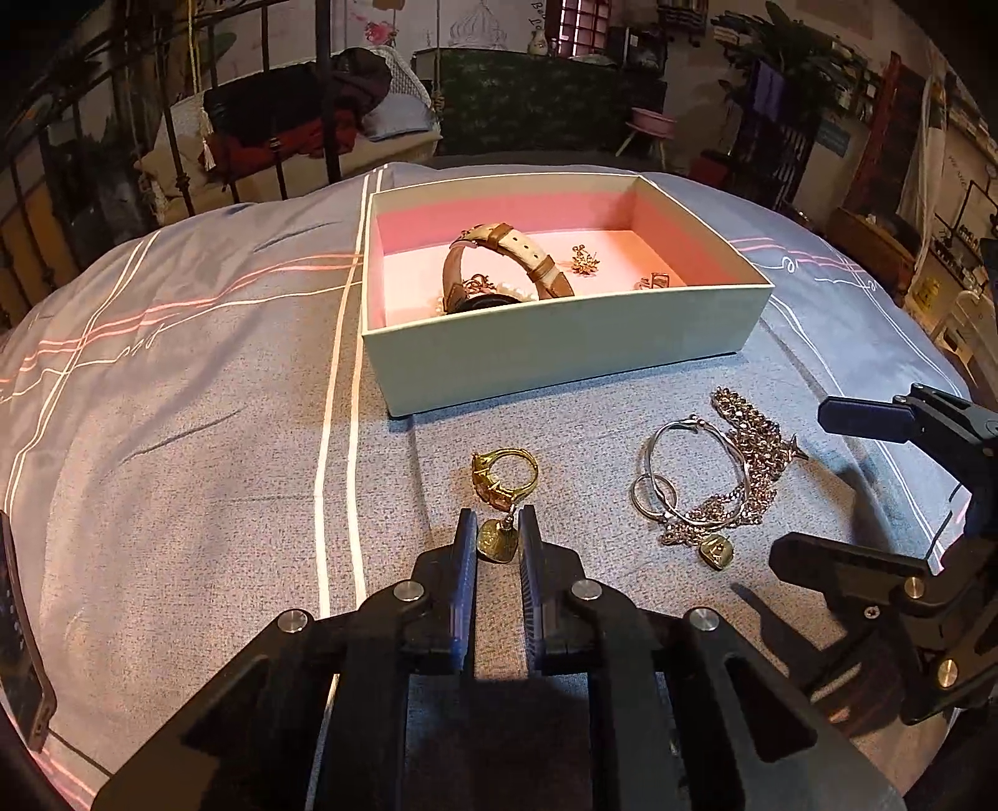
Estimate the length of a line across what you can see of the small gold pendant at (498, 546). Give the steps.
Physical size ≈ 1.5 cm
Edge pixels: (498, 519), (498, 563)
Apparent size = 563 - 519 = 44 px
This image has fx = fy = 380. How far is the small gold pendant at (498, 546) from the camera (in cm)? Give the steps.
Distance = focal length * physical size / apparent size = 380 * 1.5 / 44 = 13.0 cm
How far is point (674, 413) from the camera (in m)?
0.162
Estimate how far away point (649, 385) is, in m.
0.172
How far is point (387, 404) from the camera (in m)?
0.157
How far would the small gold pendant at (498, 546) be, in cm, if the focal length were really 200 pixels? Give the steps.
Distance = focal length * physical size / apparent size = 200 * 1.5 / 44 = 6.8 cm
